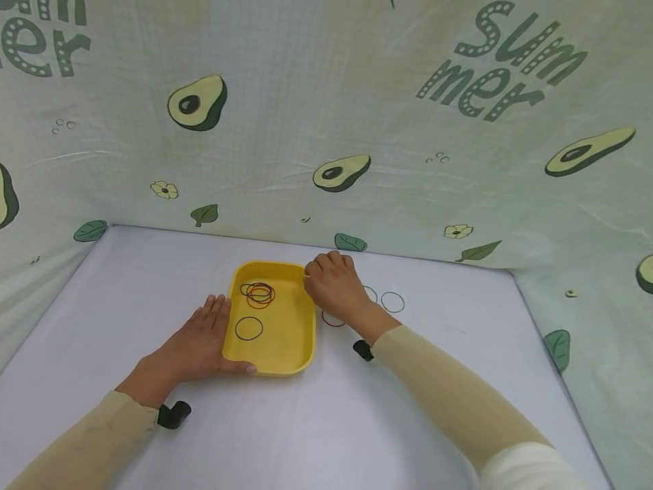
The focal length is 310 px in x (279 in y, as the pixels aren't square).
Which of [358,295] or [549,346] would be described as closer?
[358,295]

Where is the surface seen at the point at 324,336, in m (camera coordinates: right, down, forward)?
(-0.005, 0.198, 0.613)

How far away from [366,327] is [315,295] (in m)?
0.096

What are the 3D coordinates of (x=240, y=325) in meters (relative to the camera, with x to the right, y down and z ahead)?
(-0.167, 0.175, 0.589)

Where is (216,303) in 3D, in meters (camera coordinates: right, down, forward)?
(-0.200, 0.119, 0.544)

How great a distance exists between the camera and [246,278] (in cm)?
65.2

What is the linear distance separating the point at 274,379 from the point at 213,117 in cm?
49.5

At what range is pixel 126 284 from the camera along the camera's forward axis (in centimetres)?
60.2

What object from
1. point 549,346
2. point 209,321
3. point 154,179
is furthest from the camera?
point 549,346

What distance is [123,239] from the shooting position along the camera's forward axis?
0.675 m

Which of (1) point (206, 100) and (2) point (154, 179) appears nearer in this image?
(1) point (206, 100)

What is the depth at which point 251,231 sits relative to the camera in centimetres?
72.8

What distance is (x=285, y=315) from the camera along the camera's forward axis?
625 millimetres

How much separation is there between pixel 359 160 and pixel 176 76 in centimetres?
31.6

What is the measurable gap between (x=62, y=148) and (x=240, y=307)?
43.8cm

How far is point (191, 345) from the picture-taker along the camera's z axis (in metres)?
0.430

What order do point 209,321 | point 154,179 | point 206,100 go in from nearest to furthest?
1. point 206,100
2. point 209,321
3. point 154,179

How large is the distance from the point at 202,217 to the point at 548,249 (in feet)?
2.450

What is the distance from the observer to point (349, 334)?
24.87 inches

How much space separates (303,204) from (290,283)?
0.191 m

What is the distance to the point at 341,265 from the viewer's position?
55.0 centimetres

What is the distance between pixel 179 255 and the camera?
2.238 ft

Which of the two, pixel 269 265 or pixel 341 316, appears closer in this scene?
pixel 341 316
